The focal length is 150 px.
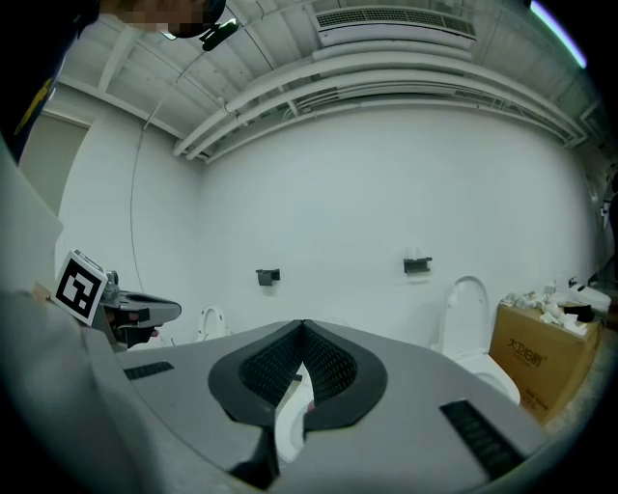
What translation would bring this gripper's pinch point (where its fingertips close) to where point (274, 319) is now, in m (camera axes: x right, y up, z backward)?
(-0.268, -0.570, -1.087)

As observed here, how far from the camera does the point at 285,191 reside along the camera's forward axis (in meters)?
1.195

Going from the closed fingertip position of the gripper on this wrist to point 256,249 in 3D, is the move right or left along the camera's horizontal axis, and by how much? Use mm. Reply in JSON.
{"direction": "left", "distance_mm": 439}

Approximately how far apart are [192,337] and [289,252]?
1.498 m

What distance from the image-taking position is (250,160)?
4.426ft

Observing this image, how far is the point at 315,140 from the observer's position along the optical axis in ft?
3.683

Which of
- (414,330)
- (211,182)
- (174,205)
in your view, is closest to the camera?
(414,330)

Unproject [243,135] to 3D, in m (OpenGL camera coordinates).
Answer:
(-0.750, 1.368, -1.419)

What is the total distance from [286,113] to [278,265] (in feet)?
4.800

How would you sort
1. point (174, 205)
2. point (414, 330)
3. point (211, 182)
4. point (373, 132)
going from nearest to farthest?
point (414, 330) → point (373, 132) → point (174, 205) → point (211, 182)

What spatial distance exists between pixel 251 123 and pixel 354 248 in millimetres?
1879

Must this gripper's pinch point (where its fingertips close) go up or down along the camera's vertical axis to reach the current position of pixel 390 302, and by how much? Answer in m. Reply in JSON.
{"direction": "down", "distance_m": 0.322}

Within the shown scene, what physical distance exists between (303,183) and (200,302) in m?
1.778

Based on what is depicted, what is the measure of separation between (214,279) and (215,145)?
1.793m

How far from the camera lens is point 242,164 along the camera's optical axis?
54.46 inches

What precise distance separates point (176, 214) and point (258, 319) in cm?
145.7

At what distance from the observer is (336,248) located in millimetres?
1046

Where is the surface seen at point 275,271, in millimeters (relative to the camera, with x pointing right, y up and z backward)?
(-245, -182, -1151)

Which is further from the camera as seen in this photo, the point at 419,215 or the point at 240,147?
the point at 240,147

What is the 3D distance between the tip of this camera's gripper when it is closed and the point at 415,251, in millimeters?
995

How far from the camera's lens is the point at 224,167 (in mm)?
1485

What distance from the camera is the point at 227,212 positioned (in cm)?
141.1

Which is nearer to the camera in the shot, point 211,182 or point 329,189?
point 329,189

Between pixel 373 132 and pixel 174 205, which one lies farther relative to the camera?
pixel 174 205

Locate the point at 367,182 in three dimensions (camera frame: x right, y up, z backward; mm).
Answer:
(454, 491, -981)

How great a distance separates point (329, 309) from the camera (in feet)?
3.425

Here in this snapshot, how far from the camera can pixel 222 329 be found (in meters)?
0.973
